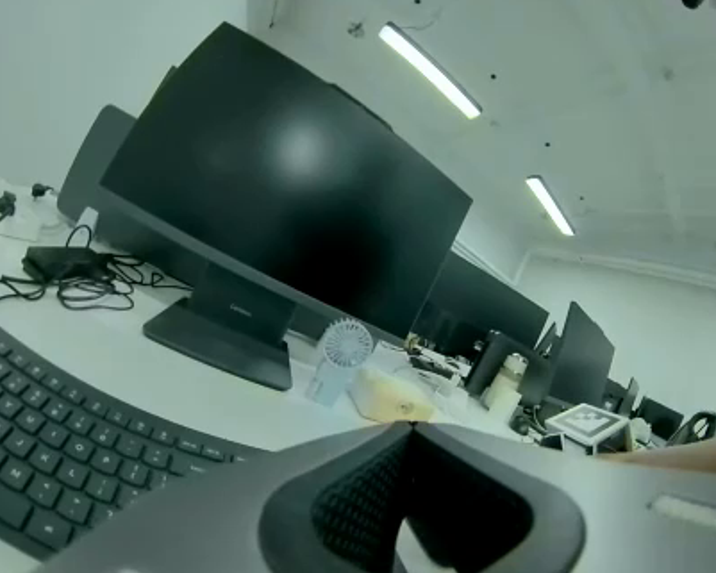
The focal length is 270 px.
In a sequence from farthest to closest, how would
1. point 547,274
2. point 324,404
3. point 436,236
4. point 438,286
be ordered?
point 547,274 → point 438,286 → point 436,236 → point 324,404

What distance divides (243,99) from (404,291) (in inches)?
15.25

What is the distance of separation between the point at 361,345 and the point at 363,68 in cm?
383.0

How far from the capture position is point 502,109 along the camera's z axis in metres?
2.468

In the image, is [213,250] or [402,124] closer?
[213,250]

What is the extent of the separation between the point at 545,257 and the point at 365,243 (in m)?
4.805

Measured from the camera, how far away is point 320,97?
36.6cm

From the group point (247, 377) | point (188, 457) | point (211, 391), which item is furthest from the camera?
point (247, 377)

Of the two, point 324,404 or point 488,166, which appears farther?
point 488,166

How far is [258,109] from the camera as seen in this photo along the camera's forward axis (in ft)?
1.126

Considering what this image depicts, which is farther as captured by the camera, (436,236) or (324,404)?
(436,236)

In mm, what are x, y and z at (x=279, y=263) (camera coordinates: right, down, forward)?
(-112, -33, 383)

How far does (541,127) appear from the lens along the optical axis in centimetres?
235.4

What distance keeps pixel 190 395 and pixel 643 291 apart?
4.501 metres

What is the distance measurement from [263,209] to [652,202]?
4.153 m

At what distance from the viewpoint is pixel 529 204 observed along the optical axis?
370.1cm

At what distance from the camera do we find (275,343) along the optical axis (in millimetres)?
469

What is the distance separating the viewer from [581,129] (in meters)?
2.019

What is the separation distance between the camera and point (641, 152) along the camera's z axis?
1685mm

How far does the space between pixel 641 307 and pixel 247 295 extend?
4.320 meters

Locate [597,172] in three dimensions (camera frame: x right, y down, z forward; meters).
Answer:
(2.836, -1.437, 2.332)

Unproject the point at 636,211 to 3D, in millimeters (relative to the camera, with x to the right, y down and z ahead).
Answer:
(3604, -1035, 2335)

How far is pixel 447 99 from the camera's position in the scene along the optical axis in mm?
2785
